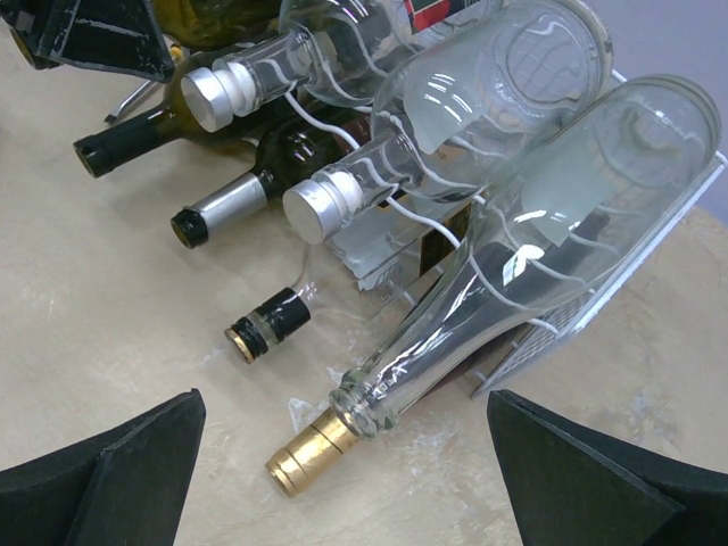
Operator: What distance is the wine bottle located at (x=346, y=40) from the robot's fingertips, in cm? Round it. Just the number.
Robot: 24
